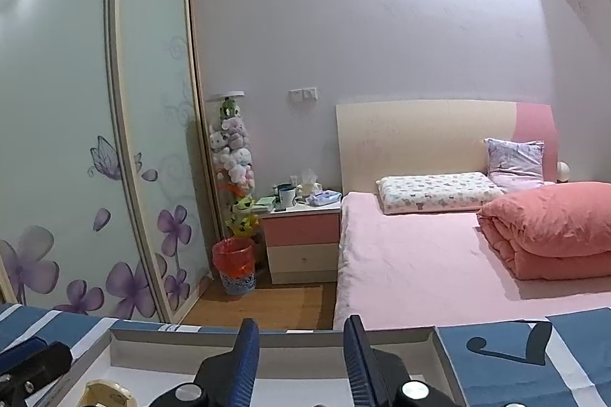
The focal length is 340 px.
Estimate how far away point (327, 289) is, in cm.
194.3
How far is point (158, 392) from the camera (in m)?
0.27
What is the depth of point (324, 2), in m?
1.77
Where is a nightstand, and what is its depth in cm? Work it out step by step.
Location: (300, 235)
Opposite edges: (300, 203), (304, 283)
Apparent size = √((304 − 300)² + (283 − 203)²) = 80 px
Actual size ≈ 47.5 cm
Depth = focal length × actual size ÷ apparent size = 340 × 47.5 ÷ 80 = 201.9 cm
